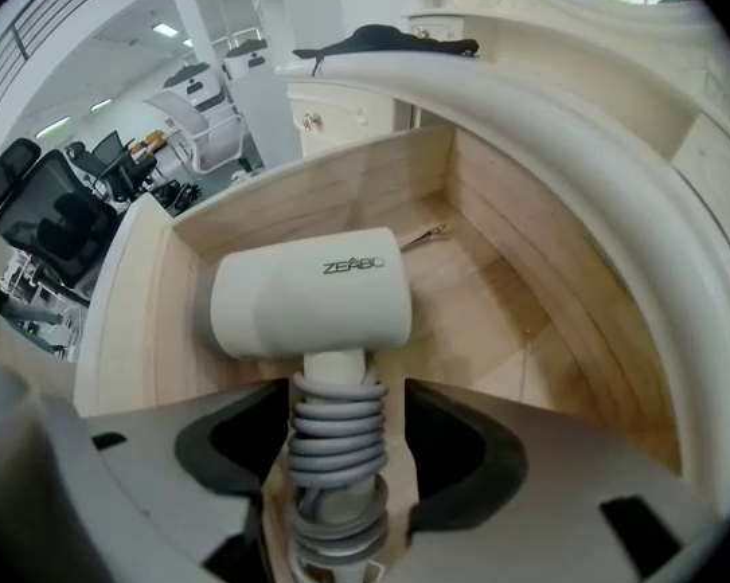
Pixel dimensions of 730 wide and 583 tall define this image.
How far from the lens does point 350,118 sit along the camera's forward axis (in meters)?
0.195

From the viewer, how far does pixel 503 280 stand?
15.9 cm

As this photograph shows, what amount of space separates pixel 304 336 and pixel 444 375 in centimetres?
10.0

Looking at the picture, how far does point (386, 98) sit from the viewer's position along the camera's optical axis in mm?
140

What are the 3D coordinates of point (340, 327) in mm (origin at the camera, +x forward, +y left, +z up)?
(92, 11, -17)

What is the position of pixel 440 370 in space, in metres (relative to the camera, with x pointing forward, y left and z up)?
(0.134, -0.053, -0.055)

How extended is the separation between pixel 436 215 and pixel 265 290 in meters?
0.169

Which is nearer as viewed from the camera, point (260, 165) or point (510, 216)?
point (510, 216)

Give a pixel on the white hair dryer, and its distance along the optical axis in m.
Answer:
[308,298], 0.091 m

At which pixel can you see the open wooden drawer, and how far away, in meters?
(495, 320), 0.146 meters

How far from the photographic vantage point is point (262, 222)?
0.139 m

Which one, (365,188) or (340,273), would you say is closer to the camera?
(340,273)

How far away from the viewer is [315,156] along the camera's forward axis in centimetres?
12.3

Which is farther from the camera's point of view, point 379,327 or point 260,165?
point 260,165

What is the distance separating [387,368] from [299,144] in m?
1.267

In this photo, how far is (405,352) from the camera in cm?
13.9

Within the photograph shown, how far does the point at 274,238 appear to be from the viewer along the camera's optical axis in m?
0.154

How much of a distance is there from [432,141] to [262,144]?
114.7 centimetres

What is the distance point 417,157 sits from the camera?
0.155 metres
